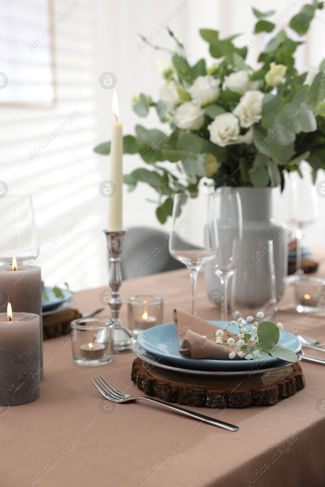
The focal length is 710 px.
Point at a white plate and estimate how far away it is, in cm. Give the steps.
Pixel: (178, 369)
Edge pixels: (136, 354), (299, 360)
Apparent size = √((299 - 136)² + (360 - 354)²) = 163 px
True size ≈ 23.9 cm
Distance from the camera = focal length · true size / apparent size = 710 · 23.9 / 163 = 104.1 cm
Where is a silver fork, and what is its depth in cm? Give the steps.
Pixel: (126, 397)
Edge pixels: (92, 382), (238, 428)
Apparent size = √((238 - 92)² + (428 - 382)²) = 153 px
True size ≈ 21.8 cm
Distance from the camera = focal length · true size / apparent size = 710 · 21.8 / 153 = 101.2 cm
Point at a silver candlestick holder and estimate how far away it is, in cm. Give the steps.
Pixel: (115, 284)
Edge pixels: (112, 232), (122, 350)
Apparent size = √((122 - 112)² + (350 - 232)²) = 118 px
True size ≈ 21.1 cm
Distance from the camera = focal length · true size / apparent size = 710 · 21.1 / 118 = 127.0 cm
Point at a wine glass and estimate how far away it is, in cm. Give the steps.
Pixel: (226, 237)
Edge pixels: (223, 320), (228, 186)
Apparent size = √((228 - 223)² + (320 - 186)²) = 134 px
True size ≈ 24.3 cm
Distance from the camera = focal length · true size / apparent size = 710 · 24.3 / 134 = 128.8 cm
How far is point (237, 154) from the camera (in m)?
1.492
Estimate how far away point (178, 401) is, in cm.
99.0
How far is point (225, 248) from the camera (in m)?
1.280
